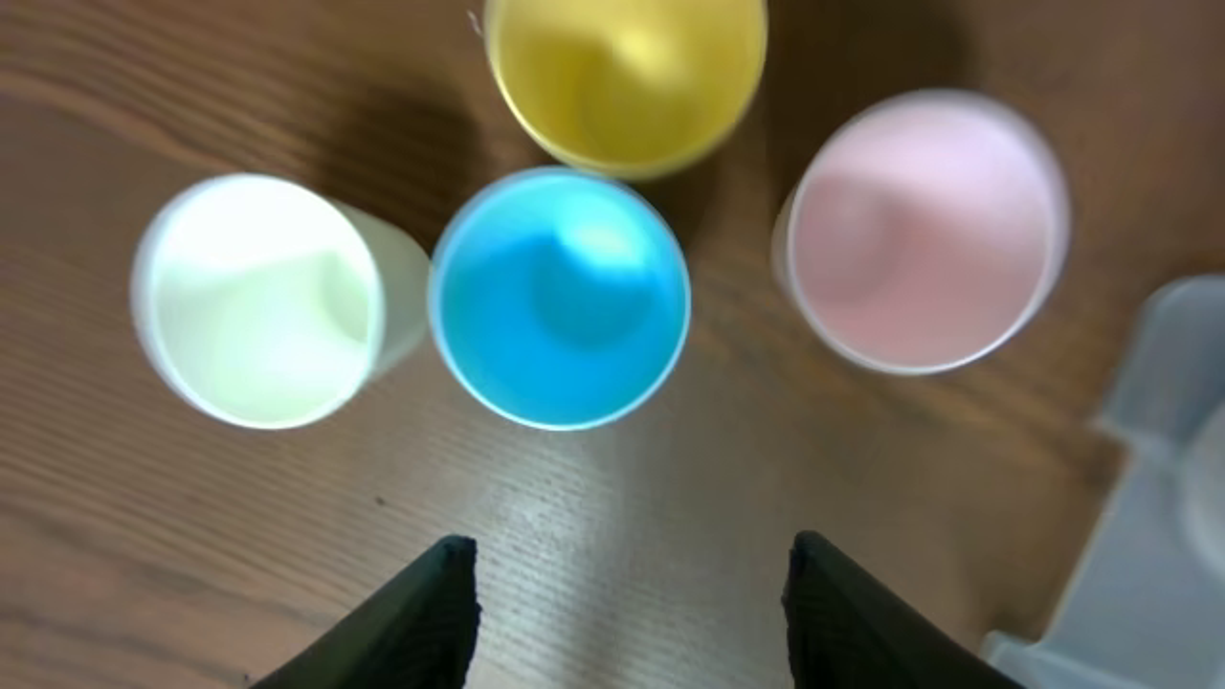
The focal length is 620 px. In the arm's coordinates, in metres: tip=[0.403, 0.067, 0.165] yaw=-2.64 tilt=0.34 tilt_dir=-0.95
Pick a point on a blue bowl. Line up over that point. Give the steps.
Blue bowl: pixel (559, 284)
Spot straight below the gripper: (626, 423)
Error right in the picture: about -0.031 m
Error up in the picture: about 0.040 m
Picture right, in the arm's axes = (cos(yaw), sin(yaw)) = (cos(-2.64), sin(-2.64)) = (-0.877, -0.481)
Picture up, in the arm's axes = (-sin(yaw), cos(yaw)) = (0.481, -0.877)
Move = error right * picture right + error up * picture up = -0.031 * (-0.877, -0.481) + 0.040 * (0.481, -0.877) = (0.046, -0.020) m
New position = tip + move = (0.403, 0.067) + (0.046, -0.020) = (0.449, 0.047) m
Distance to move = sqrt(0.046^2 + (-0.020)^2) = 0.050 m
Lined up already (within 0.02 m)? 0.050 >= 0.02, so no
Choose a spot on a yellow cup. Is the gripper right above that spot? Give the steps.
Yellow cup: pixel (626, 75)
Spot straight below the gripper: (626, 423)
Error right in the picture: about -0.003 m
Error up in the picture: about 0.125 m
Picture right, in the arm's axes = (cos(yaw), sin(yaw)) = (cos(-2.64), sin(-2.64)) = (-0.877, -0.481)
Picture up, in the arm's axes = (-sin(yaw), cos(yaw)) = (0.481, -0.877)
Move = error right * picture right + error up * picture up = -0.003 * (-0.877, -0.481) + 0.125 * (0.481, -0.877) = (0.063, -0.108) m
New position = tip + move = (0.403, 0.067) + (0.063, -0.108) = (0.466, -0.041) m
Distance to move = sqrt(0.063^2 + (-0.108)^2) = 0.125 m
Lined up (within 0.02 m)? 0.125 >= 0.02, so no
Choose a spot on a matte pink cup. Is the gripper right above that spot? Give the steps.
Matte pink cup: pixel (921, 230)
Spot straight below the gripper: (626, 423)
Error right in the picture: about 0.112 m
Error up in the picture: about 0.062 m
Picture right, in the arm's axes = (cos(yaw), sin(yaw)) = (cos(-2.64), sin(-2.64)) = (-0.877, -0.481)
Picture up, in the arm's axes = (-sin(yaw), cos(yaw)) = (0.481, -0.877)
Move = error right * picture right + error up * picture up = 0.112 * (-0.877, -0.481) + 0.062 * (0.481, -0.877) = (-0.068, -0.108) m
New position = tip + move = (0.403, 0.067) + (-0.068, -0.108) = (0.335, -0.041) m
Distance to move = sqrt((-0.068)^2 + (-0.108)^2) = 0.128 m
Lined up (within 0.02 m)? 0.128 >= 0.02, so no
